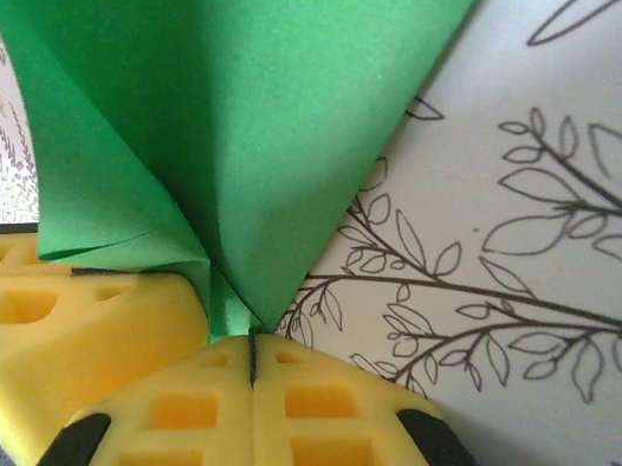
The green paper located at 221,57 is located 6 cm from the end effector's fingertips.
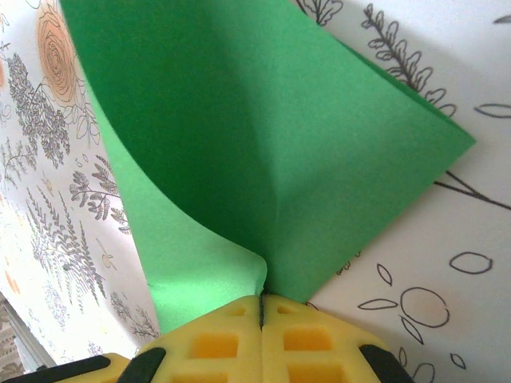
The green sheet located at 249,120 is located 6 cm from the end effector's fingertips.
